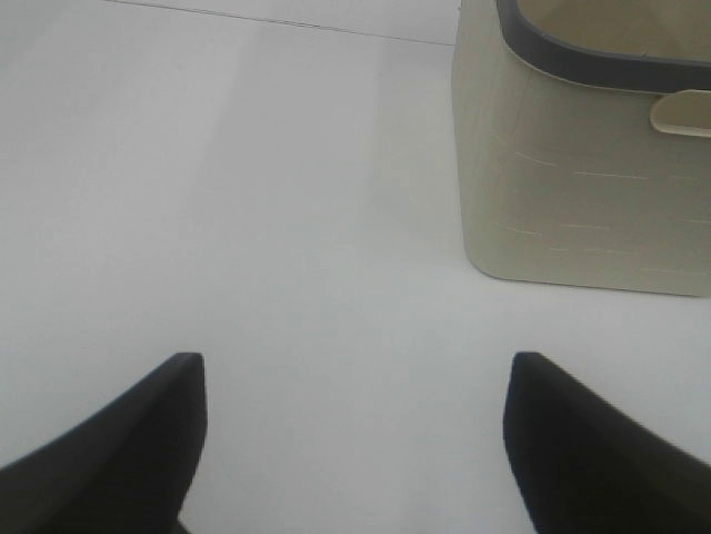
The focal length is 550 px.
Q1. Not the pixel distance, the real one: how far is the surface at (628, 229) from the beige bin at (578, 189) in inches? Reply in plain English.
A1. About 2.2 inches.

Q2. Of the beige bin at (578, 189) and the surface at (6, 482), which is a longer way from the camera? Reply in plain English.
A2. The beige bin at (578, 189) is further.

Q3. What's the camera's distance to the surface at (310, 230) in inches? Reply in plain English.
A3. 18.1 inches or so.

Q4. Depth reading at the surface at (628, 229) in inches? Reply in plain English.
A4. The depth is 15.2 inches.

Q5. What's the z-distance of the surface at (631, 501) from the camera in inches? Reply in plain English.
A5. I'd estimate 2.9 inches.

Q6. depth from camera for the surface at (708, 296)
Report lengths in inches. Reply in plain English.
A6. Approximately 17.2 inches.

